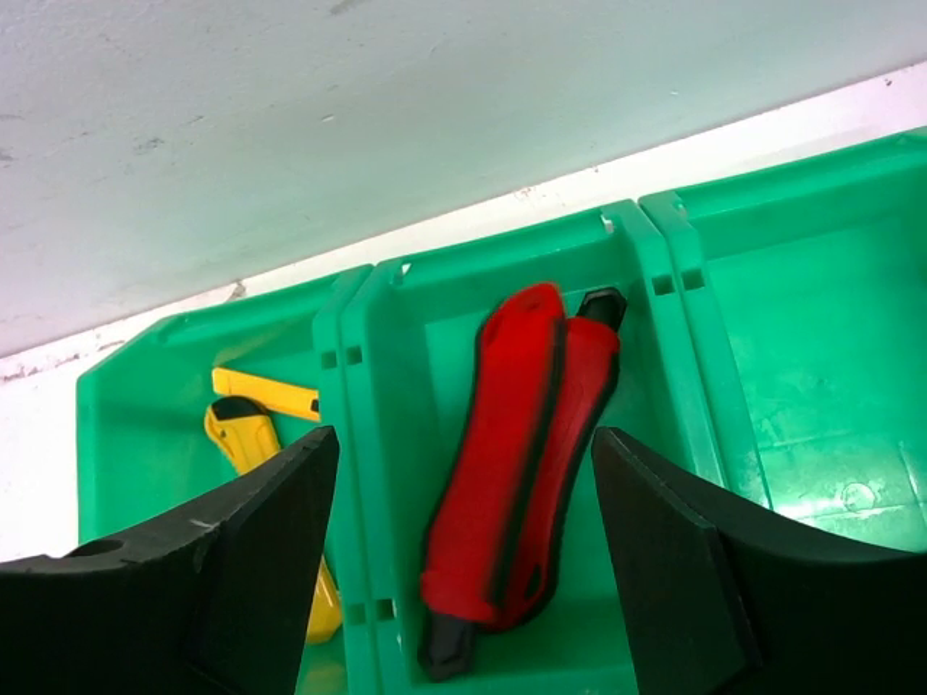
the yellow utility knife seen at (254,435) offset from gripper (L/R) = left by 10.4 centimeters
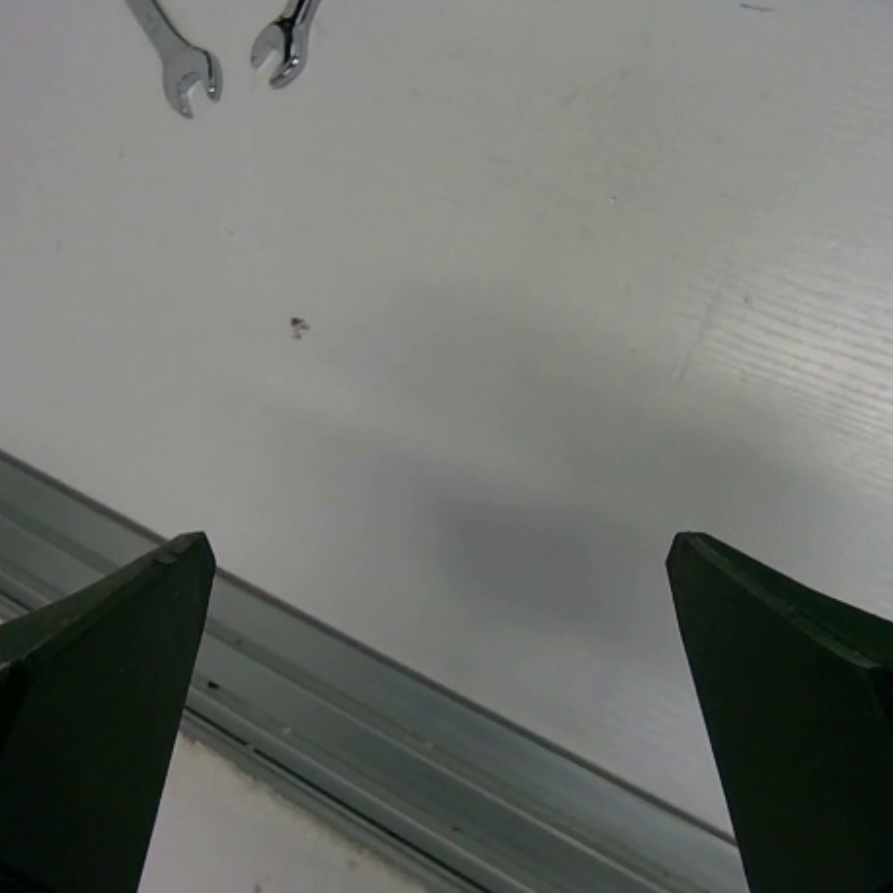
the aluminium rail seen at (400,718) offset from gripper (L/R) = left by 1.7 centimeters
